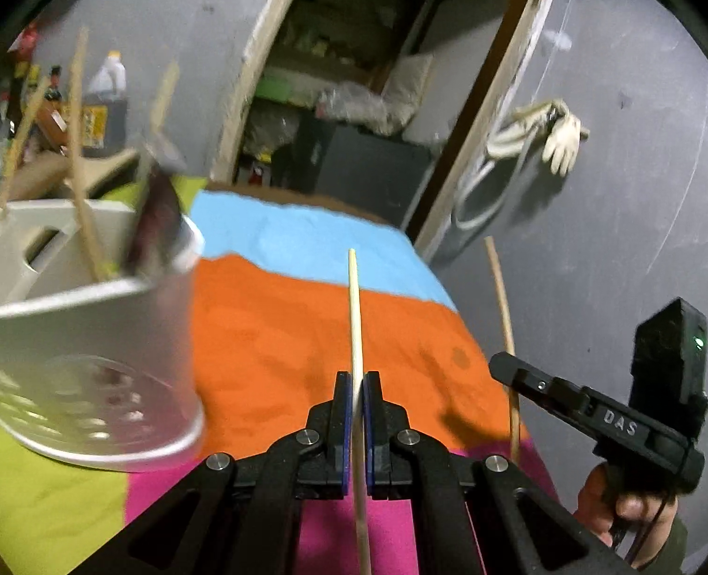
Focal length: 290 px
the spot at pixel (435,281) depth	40.5 cm.
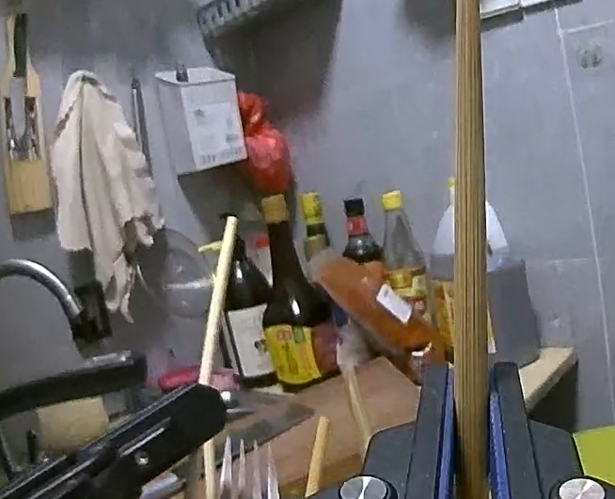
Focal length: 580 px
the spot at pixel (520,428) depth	9.2 cm.
